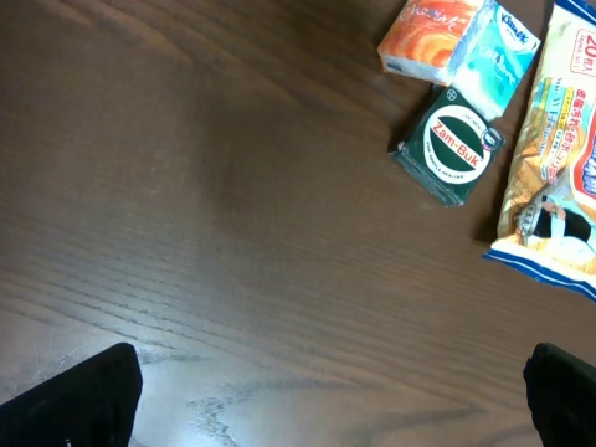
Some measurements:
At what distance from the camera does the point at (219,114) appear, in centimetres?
26.9 cm
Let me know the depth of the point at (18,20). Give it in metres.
0.248 m
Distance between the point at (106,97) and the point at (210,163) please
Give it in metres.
0.073 m
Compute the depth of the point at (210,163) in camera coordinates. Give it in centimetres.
26.8 cm
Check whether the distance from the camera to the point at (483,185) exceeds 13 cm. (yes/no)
Yes
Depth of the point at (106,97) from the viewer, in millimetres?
256 mm
